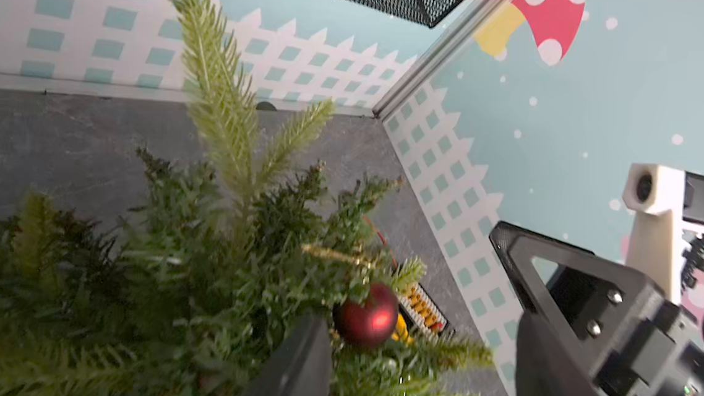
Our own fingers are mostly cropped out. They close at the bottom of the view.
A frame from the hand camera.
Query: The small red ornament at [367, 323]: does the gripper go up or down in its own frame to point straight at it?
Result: Down.
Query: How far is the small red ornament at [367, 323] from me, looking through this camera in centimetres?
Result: 16.4 centimeters.
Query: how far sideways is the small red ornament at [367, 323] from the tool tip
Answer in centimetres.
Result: 1.9 centimeters to the left.
